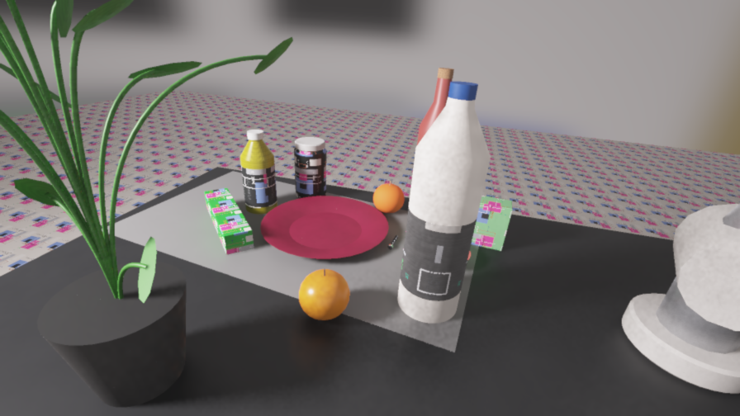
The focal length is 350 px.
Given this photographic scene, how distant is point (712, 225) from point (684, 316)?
0.12 m

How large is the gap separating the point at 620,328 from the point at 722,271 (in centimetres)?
16.2

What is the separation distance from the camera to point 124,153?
0.977 ft

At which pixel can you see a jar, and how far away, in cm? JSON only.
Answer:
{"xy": [310, 167], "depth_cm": 76.0}

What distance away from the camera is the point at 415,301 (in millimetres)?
479

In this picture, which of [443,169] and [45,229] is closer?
[443,169]

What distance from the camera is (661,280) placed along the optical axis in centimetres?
61.0

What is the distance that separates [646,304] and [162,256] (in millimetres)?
746

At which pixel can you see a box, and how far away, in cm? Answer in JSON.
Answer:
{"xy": [229, 221], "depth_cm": 62.5}

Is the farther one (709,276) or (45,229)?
(45,229)

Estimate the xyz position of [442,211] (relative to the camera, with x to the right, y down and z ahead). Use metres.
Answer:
(0.084, 0.004, 0.409)

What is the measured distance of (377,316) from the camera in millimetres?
491

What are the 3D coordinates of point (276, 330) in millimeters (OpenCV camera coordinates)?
(-123, 160, 458)

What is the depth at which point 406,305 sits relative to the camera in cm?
49.3

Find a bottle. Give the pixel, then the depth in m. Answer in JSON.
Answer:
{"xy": [443, 209], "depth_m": 0.407}

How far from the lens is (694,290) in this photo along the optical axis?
0.40 metres

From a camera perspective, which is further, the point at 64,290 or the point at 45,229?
the point at 45,229

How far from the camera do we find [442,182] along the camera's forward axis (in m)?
0.39

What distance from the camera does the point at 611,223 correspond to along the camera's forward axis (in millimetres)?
2366
